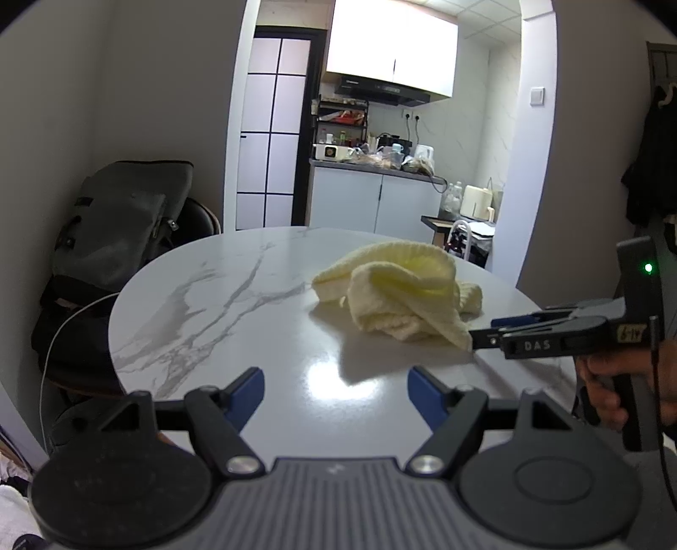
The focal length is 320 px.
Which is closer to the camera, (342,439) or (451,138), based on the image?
(342,439)

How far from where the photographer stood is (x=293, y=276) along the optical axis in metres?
0.401

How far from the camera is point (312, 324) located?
0.299 m

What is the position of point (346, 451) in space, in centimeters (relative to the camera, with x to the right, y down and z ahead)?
(0.7, 9.2, 17.3)

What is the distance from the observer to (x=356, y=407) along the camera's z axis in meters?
0.208

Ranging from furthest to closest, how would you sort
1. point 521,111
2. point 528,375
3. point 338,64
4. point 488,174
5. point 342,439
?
point 488,174, point 338,64, point 521,111, point 528,375, point 342,439

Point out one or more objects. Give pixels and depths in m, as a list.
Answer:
- crumpled pale yellow towel [402, 292]: 0.277 m
- round white marble table [220, 305]: 0.312 m
- grey bag [119, 229]: 0.619 m

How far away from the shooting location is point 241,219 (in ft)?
8.634

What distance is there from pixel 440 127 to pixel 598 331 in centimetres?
280.9

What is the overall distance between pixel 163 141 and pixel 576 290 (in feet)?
6.091

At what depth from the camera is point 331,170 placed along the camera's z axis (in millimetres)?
2016

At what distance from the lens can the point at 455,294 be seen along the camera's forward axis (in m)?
0.314

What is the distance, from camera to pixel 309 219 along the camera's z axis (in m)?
2.191

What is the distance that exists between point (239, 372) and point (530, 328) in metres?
0.232

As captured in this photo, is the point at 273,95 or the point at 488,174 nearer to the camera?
the point at 273,95

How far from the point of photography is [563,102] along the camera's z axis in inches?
31.78

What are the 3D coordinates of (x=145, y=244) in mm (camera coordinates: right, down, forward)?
(-456, -131, 646)

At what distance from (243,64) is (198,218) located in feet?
1.865
